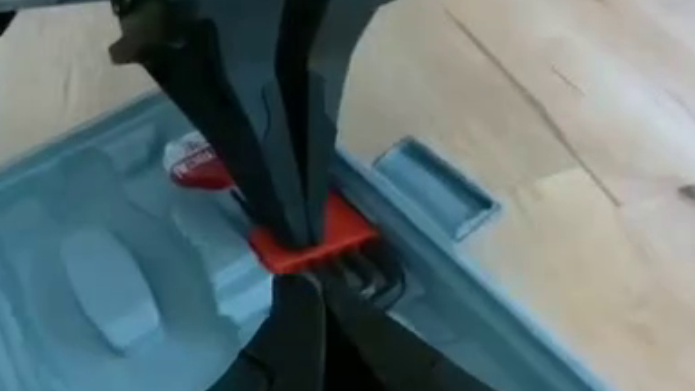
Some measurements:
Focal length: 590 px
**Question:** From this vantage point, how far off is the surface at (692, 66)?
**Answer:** ~25.7 centimetres

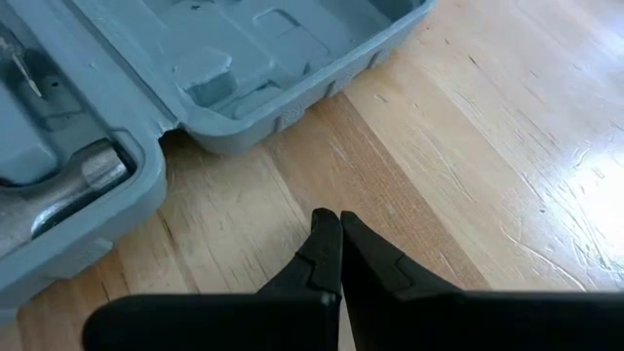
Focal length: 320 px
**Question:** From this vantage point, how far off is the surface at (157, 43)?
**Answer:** ~11.1 centimetres

